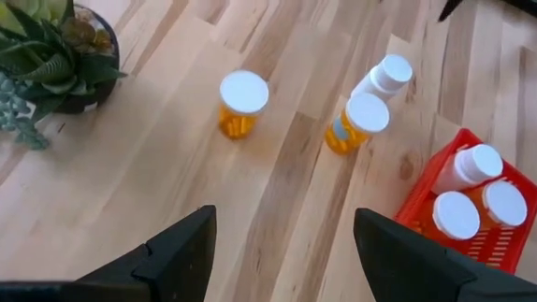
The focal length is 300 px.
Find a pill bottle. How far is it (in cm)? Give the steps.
Location: (244, 87)
Endpoints: (221, 103), (265, 105)
Size in pixels = √((265 − 221)² + (105 − 103)²) = 44 px
Physical size ≈ 4.0 cm
Distance from the camera = focal length × physical size ÷ size in pixels = 300 × 4.0 ÷ 44 = 27.3 cm
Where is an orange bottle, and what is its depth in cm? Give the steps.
Location: (498, 199)
Endpoints: (491, 184), (507, 226)
Size in pixels = √((507 − 491)² + (226 − 184)²) = 45 px
Physical size ≈ 4.3 cm
Distance from the camera = focal length × physical size ÷ size in pixels = 300 × 4.3 ÷ 45 = 28.7 cm
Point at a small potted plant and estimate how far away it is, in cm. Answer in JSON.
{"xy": [47, 57], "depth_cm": 21.7}
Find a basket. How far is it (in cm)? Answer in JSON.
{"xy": [496, 246], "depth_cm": 31.7}
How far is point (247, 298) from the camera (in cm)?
28.2
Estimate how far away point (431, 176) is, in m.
0.315
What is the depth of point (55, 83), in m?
0.223
